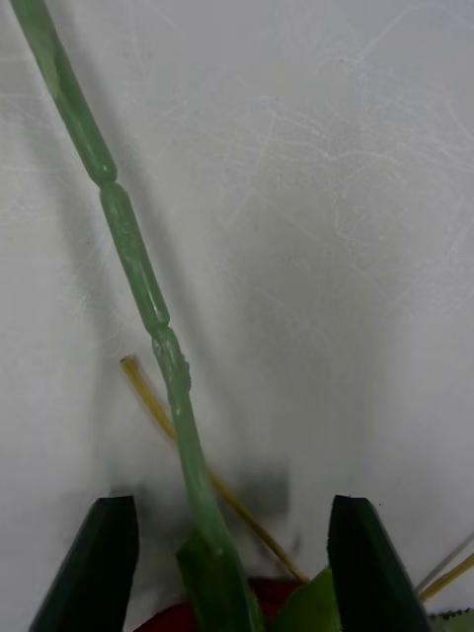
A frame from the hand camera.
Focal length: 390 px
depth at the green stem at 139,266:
3.6 inches
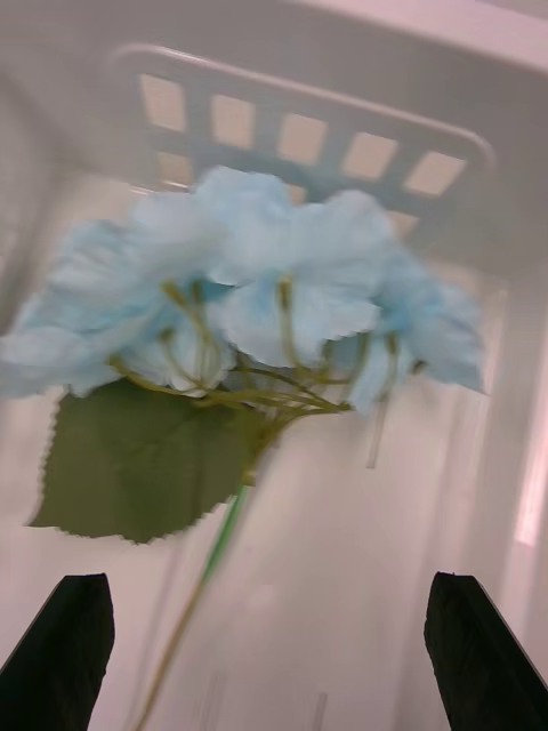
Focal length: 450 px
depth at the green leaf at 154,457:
7.9 inches
